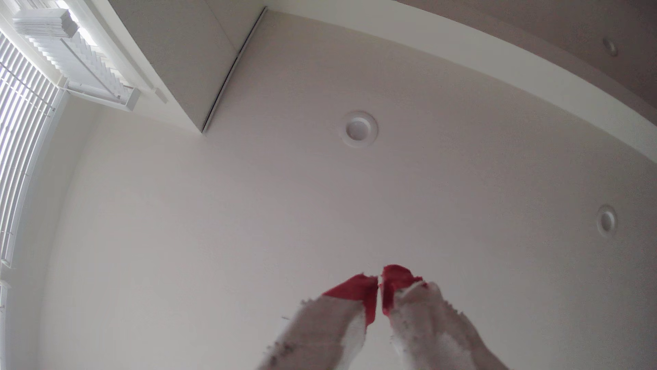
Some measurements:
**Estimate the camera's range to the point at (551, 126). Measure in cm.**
It's roughly 61.3 cm from the lens.

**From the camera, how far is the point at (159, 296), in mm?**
It's 576 mm away.

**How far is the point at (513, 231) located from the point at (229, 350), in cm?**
Best guess: 45.4 cm.

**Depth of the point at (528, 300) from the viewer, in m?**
I'd say 0.562 m.

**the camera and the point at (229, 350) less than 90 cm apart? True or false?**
true

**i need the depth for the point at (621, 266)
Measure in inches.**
Somewhere near 22.3 in.

